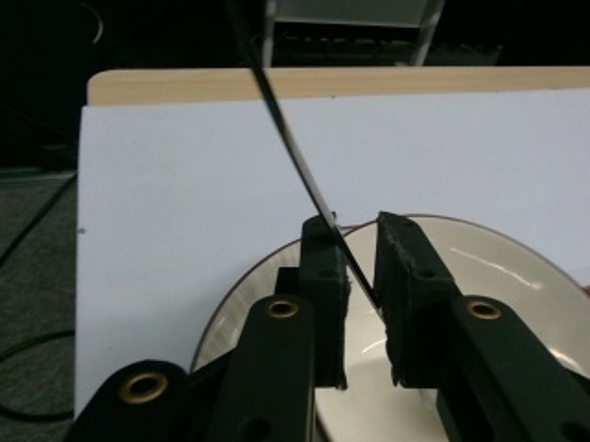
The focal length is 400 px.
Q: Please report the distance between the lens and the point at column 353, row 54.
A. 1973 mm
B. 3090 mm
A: A
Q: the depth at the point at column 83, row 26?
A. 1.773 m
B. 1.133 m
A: B
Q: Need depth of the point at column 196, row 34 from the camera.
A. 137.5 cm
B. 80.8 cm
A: A
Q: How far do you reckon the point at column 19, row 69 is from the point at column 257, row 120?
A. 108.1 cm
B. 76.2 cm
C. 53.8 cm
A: A
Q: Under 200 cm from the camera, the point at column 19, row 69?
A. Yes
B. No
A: A
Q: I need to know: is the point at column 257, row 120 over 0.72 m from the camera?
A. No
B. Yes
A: A
